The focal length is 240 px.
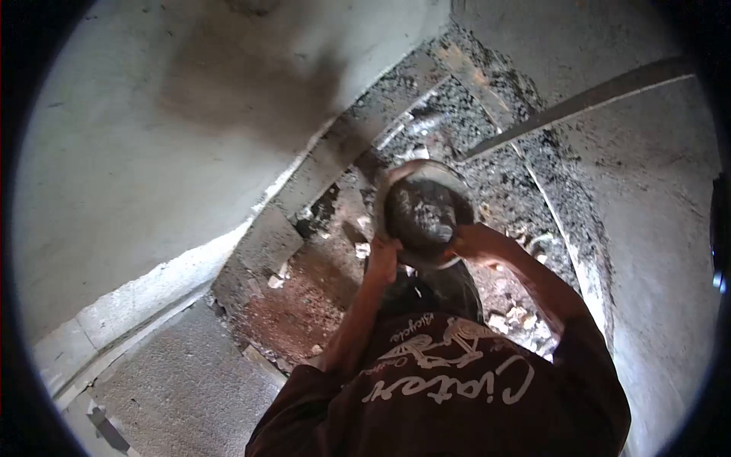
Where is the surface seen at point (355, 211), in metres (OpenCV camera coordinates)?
(-0.096, -0.129, 1.423)

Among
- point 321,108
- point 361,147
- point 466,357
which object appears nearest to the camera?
point 466,357

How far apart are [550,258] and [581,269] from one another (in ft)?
0.86

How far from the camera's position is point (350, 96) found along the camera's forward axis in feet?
3.32

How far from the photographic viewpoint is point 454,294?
582 millimetres

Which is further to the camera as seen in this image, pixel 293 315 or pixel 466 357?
pixel 293 315

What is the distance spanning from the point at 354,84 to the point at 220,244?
1.34 m

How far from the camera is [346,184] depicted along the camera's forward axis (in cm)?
135.2

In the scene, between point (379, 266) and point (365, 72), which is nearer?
point (379, 266)

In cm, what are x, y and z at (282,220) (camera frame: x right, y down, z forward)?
(-61.8, -8.4, 154.4)

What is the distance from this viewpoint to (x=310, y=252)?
5.174ft

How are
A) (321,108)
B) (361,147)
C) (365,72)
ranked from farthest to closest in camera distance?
(361,147), (321,108), (365,72)

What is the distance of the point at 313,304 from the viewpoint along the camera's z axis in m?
1.68

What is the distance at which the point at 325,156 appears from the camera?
1293 millimetres

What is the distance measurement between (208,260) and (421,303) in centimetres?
158.7

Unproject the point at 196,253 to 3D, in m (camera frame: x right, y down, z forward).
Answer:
(-1.099, 0.134, 1.168)

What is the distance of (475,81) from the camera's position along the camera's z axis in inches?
34.34

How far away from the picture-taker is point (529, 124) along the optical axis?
0.53 meters

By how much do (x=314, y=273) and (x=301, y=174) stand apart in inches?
27.57

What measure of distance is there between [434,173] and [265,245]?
1.50 m

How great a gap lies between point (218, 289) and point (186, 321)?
1.838 feet

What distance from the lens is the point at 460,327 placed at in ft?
1.07
